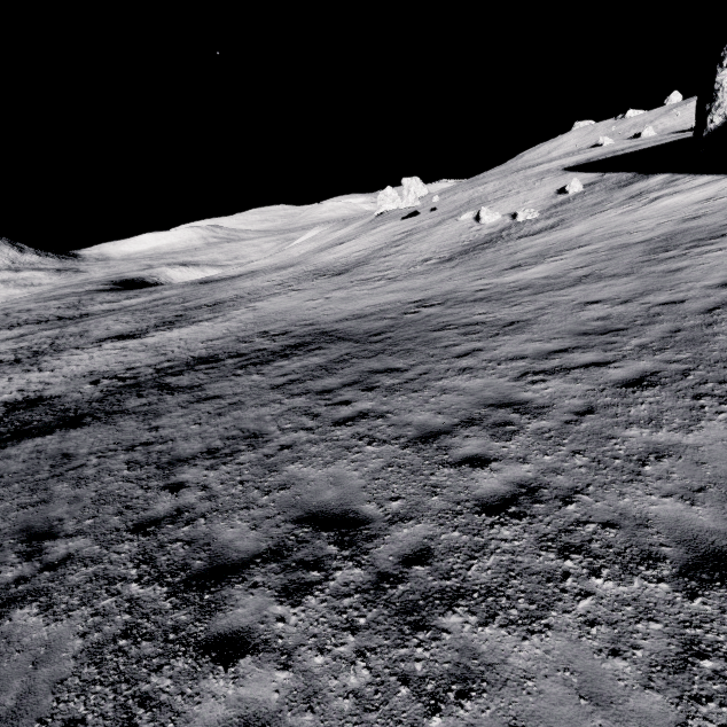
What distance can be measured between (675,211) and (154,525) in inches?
943

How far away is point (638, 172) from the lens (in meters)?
26.9

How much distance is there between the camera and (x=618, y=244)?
16.2m

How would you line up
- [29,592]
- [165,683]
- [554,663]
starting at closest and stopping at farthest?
[554,663], [165,683], [29,592]

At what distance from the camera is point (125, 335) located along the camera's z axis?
32.6 m

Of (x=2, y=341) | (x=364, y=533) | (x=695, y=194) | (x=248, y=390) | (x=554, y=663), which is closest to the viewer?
(x=554, y=663)

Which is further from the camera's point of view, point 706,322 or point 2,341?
point 2,341

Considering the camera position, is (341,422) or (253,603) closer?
(253,603)

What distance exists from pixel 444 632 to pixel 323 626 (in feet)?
4.24

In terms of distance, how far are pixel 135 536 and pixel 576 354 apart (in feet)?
31.6

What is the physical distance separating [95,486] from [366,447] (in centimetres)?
611

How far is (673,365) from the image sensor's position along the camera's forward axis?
714 cm

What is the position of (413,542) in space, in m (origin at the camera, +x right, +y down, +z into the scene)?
(0.65, 2.32, 4.76)

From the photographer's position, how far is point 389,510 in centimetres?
539

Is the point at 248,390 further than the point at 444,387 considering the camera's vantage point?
Yes

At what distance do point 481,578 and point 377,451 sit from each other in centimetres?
311

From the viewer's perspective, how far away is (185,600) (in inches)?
185

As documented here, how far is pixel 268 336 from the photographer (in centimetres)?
1956

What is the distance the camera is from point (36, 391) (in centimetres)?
1939

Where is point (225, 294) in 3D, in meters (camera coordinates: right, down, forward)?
(-17.46, -8.78, 46.44)

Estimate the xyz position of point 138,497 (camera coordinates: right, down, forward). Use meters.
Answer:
(-4.47, 2.65, 7.31)

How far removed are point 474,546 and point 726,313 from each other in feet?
29.0

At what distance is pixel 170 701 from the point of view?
11.8ft
